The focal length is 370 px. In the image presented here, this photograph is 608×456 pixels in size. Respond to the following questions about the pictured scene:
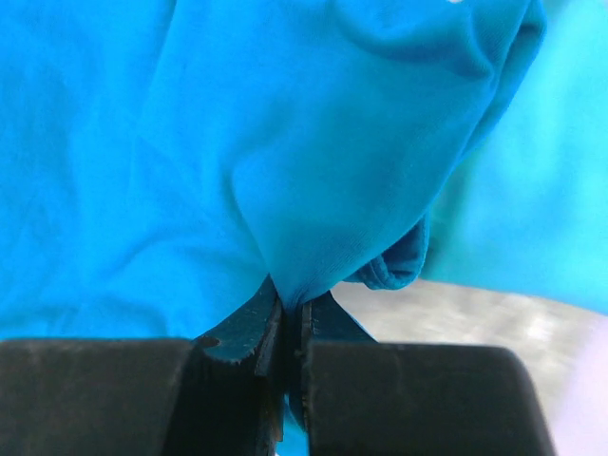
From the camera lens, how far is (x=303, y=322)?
0.291ft

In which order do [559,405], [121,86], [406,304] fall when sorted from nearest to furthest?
[121,86], [406,304], [559,405]

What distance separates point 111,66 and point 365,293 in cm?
19.8

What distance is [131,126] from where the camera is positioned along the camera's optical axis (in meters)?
0.18

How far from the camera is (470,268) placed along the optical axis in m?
0.25

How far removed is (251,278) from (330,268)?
2.48 inches

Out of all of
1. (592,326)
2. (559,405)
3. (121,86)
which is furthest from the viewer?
(559,405)

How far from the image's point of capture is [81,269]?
19.0cm

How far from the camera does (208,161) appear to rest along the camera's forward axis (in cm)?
16.4

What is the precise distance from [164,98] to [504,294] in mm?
282

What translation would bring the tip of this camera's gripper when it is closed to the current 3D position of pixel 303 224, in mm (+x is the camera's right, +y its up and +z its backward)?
(3, 19, 20)

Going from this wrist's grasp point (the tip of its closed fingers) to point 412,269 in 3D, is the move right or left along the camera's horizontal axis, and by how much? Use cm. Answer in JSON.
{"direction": "right", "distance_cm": 4.8}

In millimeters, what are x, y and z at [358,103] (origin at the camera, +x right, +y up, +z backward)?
(18, 47, -142)

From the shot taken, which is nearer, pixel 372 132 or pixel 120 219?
pixel 372 132

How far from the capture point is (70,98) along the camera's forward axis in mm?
176

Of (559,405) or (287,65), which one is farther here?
(559,405)

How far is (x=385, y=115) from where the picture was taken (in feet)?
0.45

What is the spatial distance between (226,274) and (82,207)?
0.08m

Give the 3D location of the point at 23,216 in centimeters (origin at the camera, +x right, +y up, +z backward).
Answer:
(-14.4, 0.5, -18.5)

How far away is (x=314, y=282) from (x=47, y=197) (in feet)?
0.51

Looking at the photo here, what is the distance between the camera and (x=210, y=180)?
0.543ft

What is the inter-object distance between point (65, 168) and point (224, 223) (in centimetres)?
8.8

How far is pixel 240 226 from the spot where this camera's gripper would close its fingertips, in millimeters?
35

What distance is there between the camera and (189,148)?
167 mm

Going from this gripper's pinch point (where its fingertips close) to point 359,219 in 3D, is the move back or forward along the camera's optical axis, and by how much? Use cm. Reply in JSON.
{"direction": "back", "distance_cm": 2.4}

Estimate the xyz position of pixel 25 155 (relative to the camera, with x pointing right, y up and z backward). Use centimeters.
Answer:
(-13.8, 3.4, -17.8)
